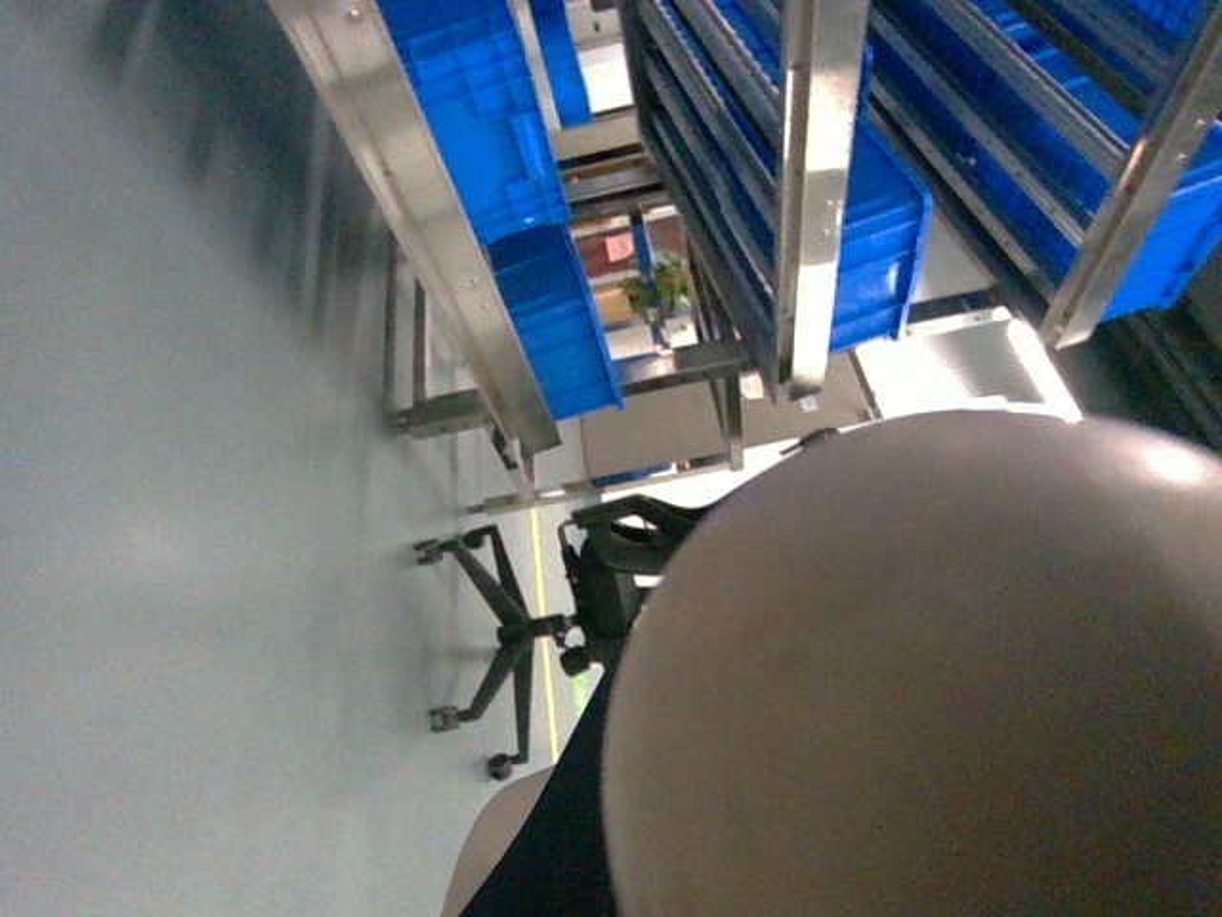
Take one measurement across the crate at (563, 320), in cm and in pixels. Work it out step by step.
True span: about 14.7 cm
Edges: (519, 336), (597, 309)
Apparent span = sqrt((597 - 519)^2 + (336 - 309)^2) = 83 px
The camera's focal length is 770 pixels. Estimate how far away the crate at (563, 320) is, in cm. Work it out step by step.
Distance = focal length * true span / apparent span = 770 * 14.7 / 83 = 136.4 cm
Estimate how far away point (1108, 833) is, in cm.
7.3
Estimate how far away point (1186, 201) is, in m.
1.310
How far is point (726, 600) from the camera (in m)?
0.097
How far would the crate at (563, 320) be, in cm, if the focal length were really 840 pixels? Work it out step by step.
Distance = focal length * true span / apparent span = 840 * 14.7 / 83 = 148.8 cm
